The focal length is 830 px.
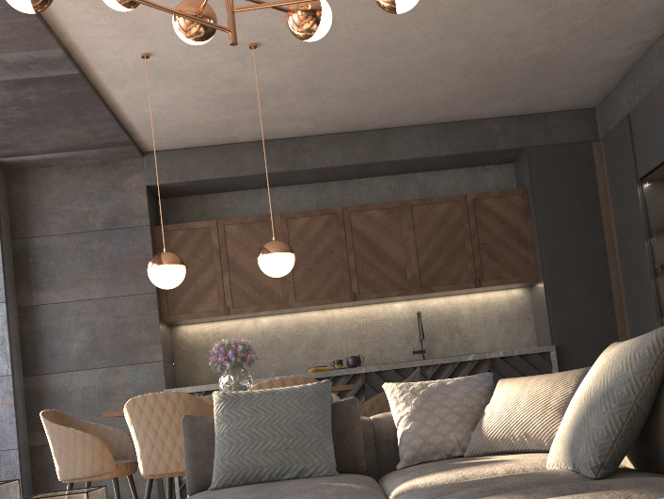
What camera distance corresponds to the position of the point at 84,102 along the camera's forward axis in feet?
20.2

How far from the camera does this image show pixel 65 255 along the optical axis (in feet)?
24.1

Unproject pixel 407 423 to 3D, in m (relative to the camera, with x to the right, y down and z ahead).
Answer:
(0.33, 0.75, 3.51)

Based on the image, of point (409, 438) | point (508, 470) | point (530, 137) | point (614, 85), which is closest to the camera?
point (508, 470)

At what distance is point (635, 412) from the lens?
2249 millimetres

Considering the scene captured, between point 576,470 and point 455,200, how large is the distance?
5.37 m

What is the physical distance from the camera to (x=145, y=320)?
23.8 ft

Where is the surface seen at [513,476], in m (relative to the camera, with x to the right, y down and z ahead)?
(0.55, 0.69, 2.45)

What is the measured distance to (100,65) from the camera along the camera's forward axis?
5715 mm

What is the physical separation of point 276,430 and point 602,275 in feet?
15.6

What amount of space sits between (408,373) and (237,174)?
2.31 m

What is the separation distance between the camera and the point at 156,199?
7907 millimetres

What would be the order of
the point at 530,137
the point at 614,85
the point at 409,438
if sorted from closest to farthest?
the point at 409,438 < the point at 614,85 < the point at 530,137

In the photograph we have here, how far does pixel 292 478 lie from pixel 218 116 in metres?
4.14

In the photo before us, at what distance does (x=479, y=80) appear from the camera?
6.68m

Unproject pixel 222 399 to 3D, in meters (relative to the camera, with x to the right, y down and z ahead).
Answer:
(-0.47, 0.65, 3.57)

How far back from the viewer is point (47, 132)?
21.9 ft

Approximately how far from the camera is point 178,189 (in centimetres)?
771

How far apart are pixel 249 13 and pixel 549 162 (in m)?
3.41

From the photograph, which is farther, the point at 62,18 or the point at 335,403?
the point at 62,18

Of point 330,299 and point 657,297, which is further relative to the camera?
point 330,299

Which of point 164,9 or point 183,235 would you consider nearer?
point 164,9

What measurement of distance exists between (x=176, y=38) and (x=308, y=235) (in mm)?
2536
